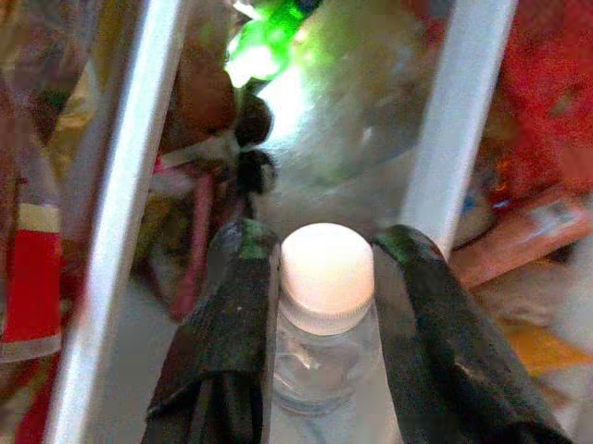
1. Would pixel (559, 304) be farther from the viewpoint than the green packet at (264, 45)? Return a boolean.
False
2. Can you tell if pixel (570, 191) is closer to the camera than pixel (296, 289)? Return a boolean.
False
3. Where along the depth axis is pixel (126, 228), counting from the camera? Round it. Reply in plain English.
Close to 0.14 metres.
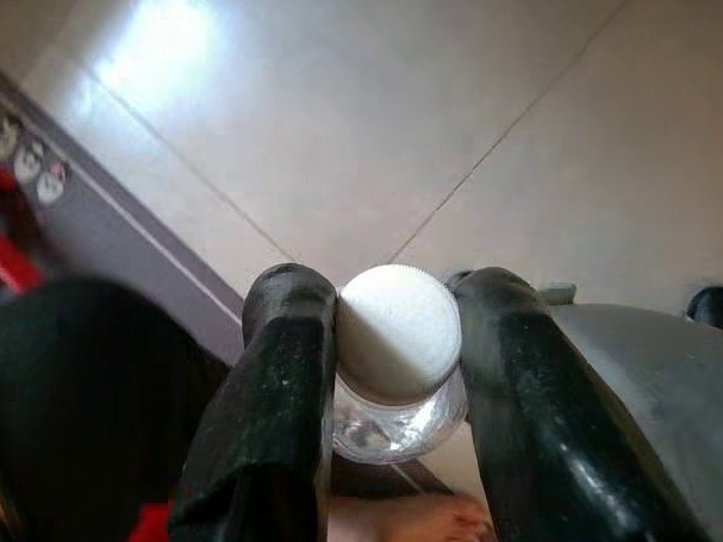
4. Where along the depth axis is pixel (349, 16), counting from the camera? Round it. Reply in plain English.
Close to 0.62 metres.
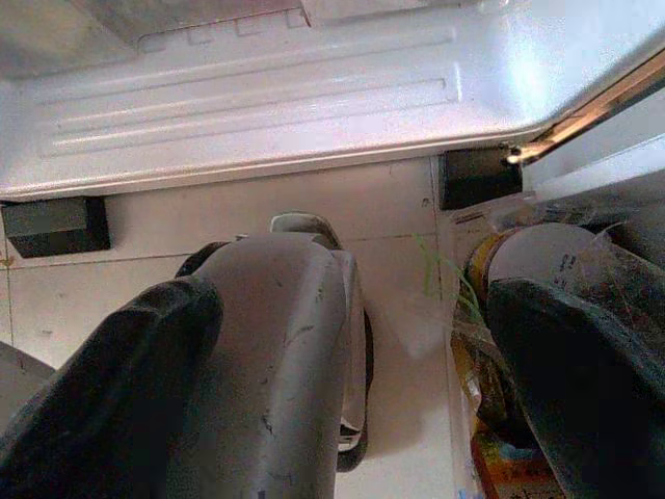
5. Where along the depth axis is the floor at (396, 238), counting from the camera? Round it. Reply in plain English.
Close to 0.49 metres.
